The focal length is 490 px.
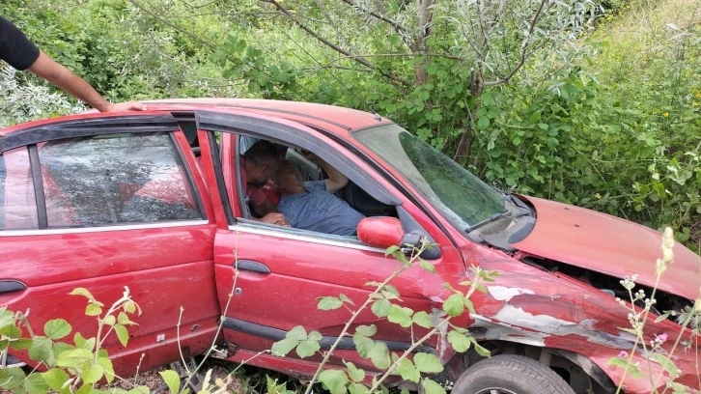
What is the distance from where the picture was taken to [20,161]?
252 centimetres

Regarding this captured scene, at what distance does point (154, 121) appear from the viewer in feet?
9.21

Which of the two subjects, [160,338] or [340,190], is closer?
[160,338]

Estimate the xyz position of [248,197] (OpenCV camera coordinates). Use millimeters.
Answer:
(-631, 3, 3021)

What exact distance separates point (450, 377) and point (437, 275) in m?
0.60

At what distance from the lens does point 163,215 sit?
270 centimetres

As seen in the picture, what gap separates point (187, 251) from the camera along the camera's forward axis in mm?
2643

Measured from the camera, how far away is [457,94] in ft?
15.7

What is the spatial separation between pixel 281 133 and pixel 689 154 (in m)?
4.05

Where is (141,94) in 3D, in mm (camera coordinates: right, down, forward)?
(-3439, -1692, 8023)

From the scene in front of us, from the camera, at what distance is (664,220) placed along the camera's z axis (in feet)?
15.0

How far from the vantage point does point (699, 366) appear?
2.20 metres

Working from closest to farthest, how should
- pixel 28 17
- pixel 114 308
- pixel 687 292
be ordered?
pixel 114 308 → pixel 687 292 → pixel 28 17

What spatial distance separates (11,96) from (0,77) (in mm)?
739

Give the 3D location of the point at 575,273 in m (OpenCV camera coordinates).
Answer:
(1.18, 0.40, 2.55)

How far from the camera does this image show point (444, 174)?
304 cm

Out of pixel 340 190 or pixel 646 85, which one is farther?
pixel 646 85

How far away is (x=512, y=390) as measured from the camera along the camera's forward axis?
89.2 inches

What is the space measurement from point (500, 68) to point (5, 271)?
385cm

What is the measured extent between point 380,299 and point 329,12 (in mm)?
4511

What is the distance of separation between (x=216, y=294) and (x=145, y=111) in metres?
1.17

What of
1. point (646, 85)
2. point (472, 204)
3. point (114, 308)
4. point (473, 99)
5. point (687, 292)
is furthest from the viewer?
point (646, 85)

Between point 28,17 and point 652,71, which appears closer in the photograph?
point 652,71
